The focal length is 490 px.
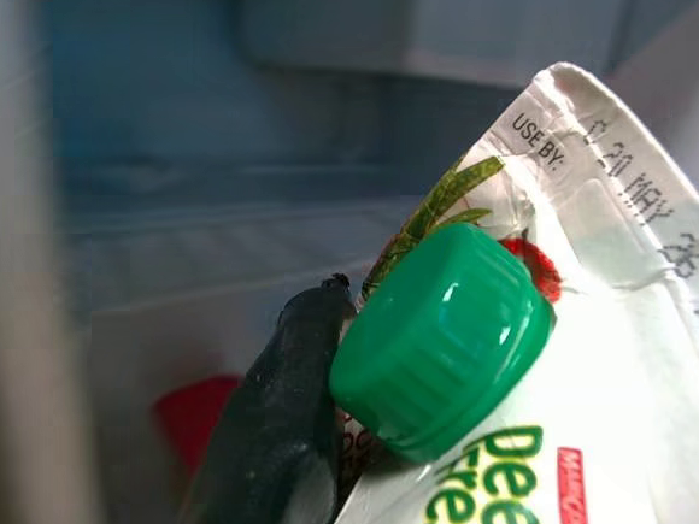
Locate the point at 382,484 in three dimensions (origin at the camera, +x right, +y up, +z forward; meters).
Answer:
(0.004, -0.029, 0.064)

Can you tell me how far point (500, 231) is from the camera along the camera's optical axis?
0.06 metres

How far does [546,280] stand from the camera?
6.2 cm

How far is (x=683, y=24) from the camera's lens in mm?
283

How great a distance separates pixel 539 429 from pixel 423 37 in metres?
0.24

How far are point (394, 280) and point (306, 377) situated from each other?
0.058ft

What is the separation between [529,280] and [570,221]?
0.034 feet

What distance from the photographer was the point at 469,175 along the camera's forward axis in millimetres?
68

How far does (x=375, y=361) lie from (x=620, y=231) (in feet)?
0.12

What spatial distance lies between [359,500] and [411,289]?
28 millimetres

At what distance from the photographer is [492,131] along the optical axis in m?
0.07

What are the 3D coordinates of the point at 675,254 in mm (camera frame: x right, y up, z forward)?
(41, 1, 61)

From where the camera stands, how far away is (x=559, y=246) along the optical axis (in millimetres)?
63

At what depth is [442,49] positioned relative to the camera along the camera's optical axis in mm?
269

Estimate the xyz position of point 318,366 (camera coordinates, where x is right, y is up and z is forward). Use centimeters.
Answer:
(-0.4, -1.4, 6.8)

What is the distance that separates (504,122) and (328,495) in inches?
2.19

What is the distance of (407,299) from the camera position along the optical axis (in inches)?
2.48

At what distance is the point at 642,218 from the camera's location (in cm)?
6.2
